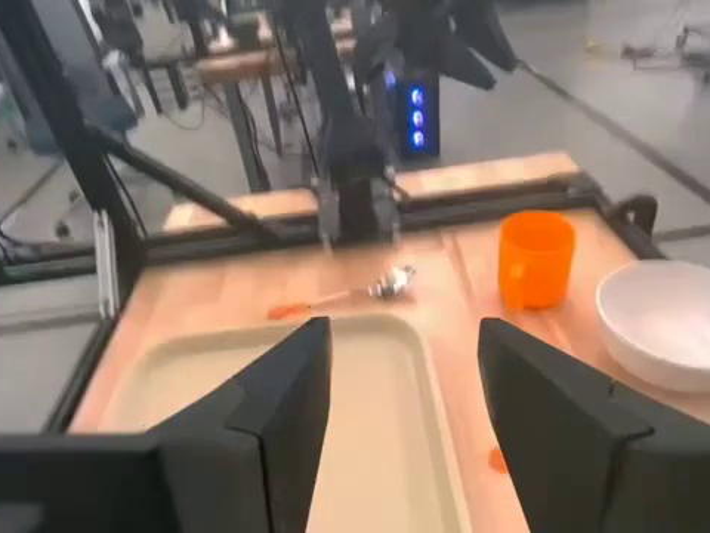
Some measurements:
- Along the tool's pointing axis, how far past the tip is the tray at x=373, y=400? A rough figure will do. Say it as you would aloud.
- Thirty-three centimetres.
- How far is the tray at x=373, y=400 displaced vertically from the end effector's aim, in the end effector frame? A rough figure will do. Say it as you would aloud.
- Down: twenty-six centimetres.
